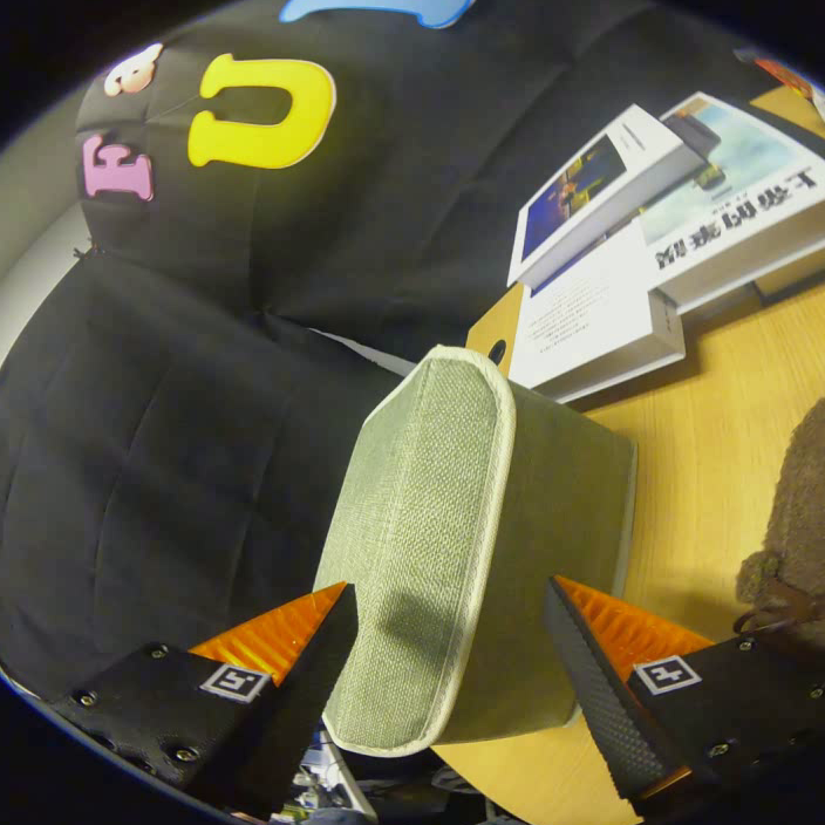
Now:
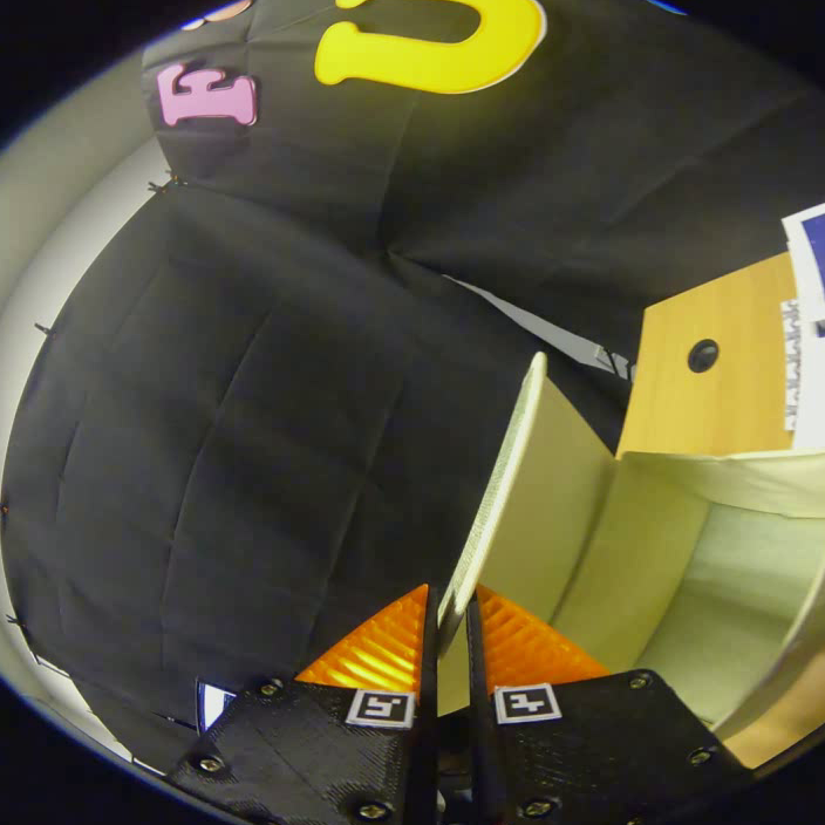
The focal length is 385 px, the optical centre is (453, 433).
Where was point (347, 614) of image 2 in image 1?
hidden
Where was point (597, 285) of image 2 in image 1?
[423, 316]
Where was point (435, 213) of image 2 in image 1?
[290, 272]
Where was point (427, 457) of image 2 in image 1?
[301, 488]
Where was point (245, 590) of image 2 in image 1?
[158, 616]
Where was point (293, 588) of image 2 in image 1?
[198, 614]
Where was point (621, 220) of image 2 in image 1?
[426, 255]
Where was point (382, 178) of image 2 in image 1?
[247, 246]
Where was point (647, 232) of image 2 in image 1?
[449, 260]
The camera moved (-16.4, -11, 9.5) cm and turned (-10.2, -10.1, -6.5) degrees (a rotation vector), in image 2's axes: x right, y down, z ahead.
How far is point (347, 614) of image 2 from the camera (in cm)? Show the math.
Match in image 1: hidden, so can't triangulate
Estimated depth ~ 79.9 cm
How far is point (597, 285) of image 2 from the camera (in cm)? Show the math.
Match in image 1: (423, 316)
Lens distortion: too large to triangulate
Estimated depth ~ 69.9 cm
